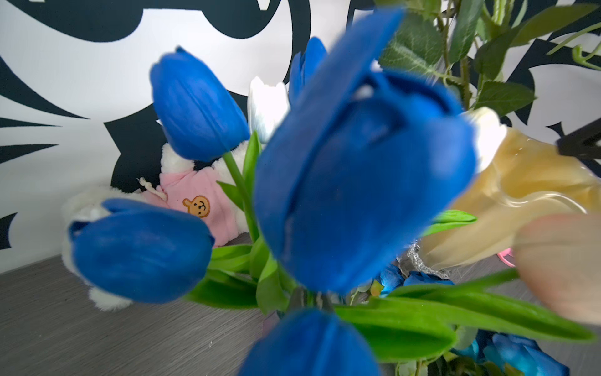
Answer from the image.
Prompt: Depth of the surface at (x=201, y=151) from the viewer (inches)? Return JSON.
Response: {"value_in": 3.6}

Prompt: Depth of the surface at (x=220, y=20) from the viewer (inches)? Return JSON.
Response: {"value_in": 10.9}

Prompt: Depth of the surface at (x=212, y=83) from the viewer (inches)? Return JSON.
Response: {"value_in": 3.3}

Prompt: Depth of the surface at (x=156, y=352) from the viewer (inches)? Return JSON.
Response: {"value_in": 10.1}

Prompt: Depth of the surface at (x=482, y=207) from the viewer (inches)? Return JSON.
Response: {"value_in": 8.2}

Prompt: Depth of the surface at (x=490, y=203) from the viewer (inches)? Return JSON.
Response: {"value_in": 7.9}

